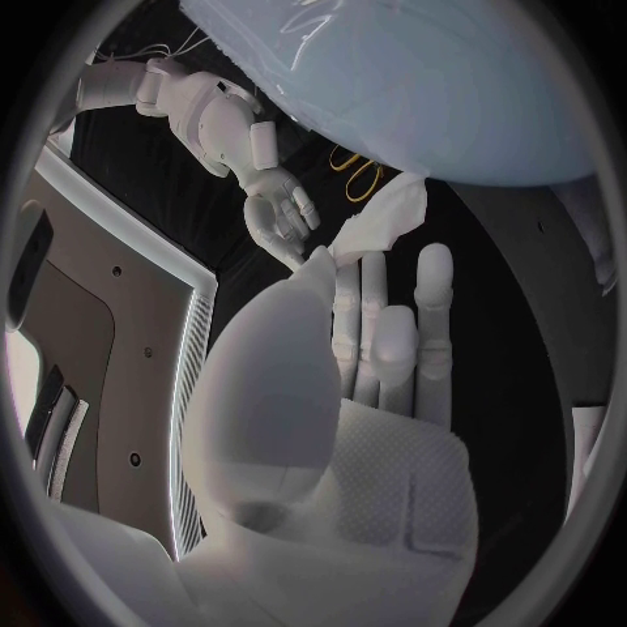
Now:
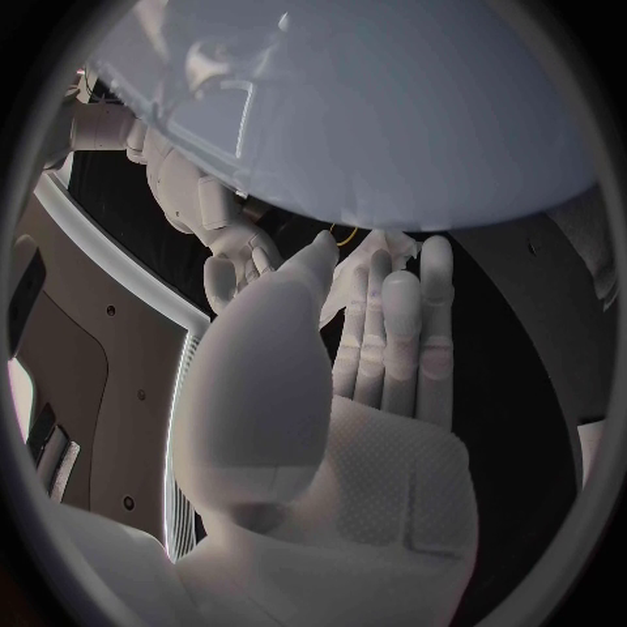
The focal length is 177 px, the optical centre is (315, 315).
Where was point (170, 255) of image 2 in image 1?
[176, 212]
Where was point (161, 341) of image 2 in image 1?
[167, 299]
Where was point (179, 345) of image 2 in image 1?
[185, 303]
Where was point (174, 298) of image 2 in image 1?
[180, 256]
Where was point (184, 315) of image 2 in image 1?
[190, 273]
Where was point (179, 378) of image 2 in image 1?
[185, 335]
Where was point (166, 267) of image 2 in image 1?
[172, 225]
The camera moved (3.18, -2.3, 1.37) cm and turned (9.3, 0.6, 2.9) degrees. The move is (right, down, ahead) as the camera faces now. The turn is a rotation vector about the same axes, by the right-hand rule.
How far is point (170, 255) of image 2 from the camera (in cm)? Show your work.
Same point in image 1: (176, 212)
Lens distortion: too large to triangulate
Depth by eye ≈ 97.2 cm
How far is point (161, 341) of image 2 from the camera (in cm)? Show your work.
Same point in image 1: (167, 299)
Lens distortion: too large to triangulate
Depth by eye ≈ 96.1 cm
